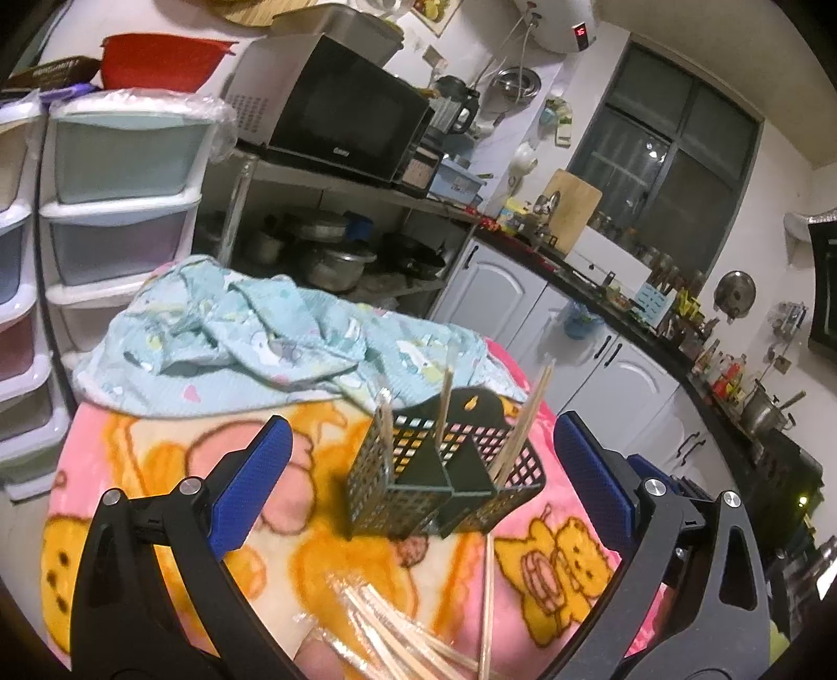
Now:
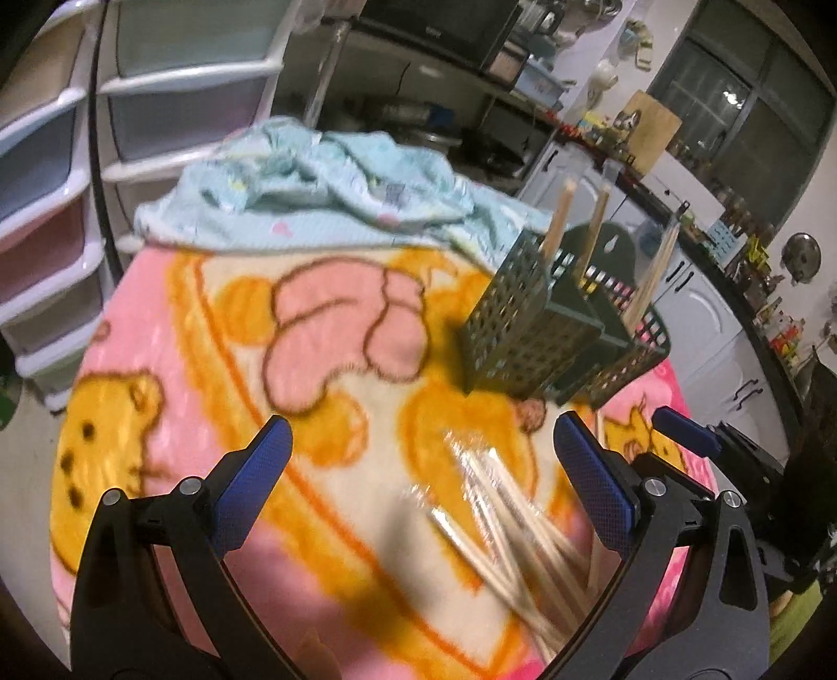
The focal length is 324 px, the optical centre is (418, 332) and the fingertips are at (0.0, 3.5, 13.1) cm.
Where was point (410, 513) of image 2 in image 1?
[303, 632]
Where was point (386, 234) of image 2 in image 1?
[280, 393]
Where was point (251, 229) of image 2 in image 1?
[166, 393]
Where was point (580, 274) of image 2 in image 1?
[439, 436]
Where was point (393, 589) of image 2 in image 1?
out of view
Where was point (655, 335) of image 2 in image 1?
[532, 469]
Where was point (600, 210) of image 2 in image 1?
[447, 384]
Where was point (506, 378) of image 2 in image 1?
[380, 527]
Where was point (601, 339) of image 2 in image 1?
[457, 496]
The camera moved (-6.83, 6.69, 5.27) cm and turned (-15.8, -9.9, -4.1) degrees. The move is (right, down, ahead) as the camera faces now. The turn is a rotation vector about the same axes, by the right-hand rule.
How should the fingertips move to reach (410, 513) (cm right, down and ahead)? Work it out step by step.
Same point in image 1: (303, 632)
Lens distortion: too large to triangulate
Depth ~ 18.1 cm
Right of the camera ~ -0.5 cm
Down from the camera ~ 11.4 cm
Offset = (right, down, depth) - fingertips = (-0.5, 11.4, 18.1) - (0.0, 3.5, 13.1) = (-0.5, 7.9, 5.0) cm
Would closing now pinch that exact spot? no
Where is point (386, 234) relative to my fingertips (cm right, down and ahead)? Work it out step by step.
Same point in image 1: (280, 393)
Lens distortion: too large to triangulate
Depth ~ 34.4 cm
Right of the camera ~ -3.4 cm
Down from the camera ~ -10.8 cm
Offset = (right, down, depth) - fingertips = (-3.4, -10.8, 34.4) - (0.0, 3.5, 13.1) = (-3.4, -14.3, 21.3) cm
Would closing now pinch that exact spot? no
